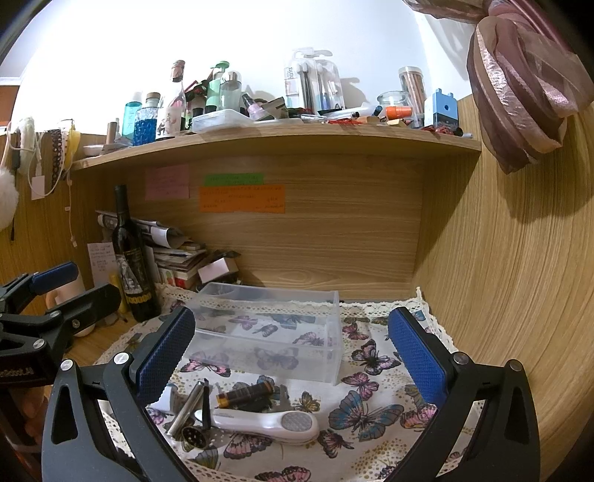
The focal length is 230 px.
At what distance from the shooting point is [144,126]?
0.304 metres

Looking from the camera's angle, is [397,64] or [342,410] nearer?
[342,410]

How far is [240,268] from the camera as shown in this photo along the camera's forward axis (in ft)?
1.820

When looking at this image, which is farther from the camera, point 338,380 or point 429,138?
point 338,380

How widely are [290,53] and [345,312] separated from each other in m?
0.575

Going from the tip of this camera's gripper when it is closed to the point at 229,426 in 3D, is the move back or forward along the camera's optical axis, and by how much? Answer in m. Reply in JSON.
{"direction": "forward", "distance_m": 0.064}

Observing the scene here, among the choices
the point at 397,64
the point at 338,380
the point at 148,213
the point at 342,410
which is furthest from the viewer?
the point at 148,213

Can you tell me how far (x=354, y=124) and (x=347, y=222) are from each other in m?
0.274

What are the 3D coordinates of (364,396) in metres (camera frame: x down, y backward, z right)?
(0.208, -0.254, 0.101)

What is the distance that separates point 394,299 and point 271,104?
0.510 m

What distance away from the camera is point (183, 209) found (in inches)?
20.79

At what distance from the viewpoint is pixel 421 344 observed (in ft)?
0.241

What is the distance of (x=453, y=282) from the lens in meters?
0.318

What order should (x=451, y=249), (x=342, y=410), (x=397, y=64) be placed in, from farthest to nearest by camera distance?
(x=397, y=64)
(x=451, y=249)
(x=342, y=410)

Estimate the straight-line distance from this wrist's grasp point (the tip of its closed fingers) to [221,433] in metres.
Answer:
0.216

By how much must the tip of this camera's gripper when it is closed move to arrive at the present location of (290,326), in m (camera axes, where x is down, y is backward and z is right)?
(0.121, -0.298, -0.003)

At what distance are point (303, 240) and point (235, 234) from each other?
163 millimetres

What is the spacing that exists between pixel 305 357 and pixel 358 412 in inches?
4.21

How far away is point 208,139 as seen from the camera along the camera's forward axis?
0.267m

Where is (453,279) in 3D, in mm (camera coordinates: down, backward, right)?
(58, -318, 278)

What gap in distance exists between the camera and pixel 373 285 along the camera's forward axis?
52.9cm

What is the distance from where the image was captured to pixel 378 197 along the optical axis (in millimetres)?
471

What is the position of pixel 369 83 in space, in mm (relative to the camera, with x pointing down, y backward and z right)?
(-378, -414, 182)

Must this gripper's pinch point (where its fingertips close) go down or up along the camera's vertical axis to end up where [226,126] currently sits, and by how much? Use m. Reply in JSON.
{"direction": "up", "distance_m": 0.186}

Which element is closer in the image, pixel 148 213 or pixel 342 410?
pixel 342 410

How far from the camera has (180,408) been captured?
222 mm

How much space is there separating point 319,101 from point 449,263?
0.396 m
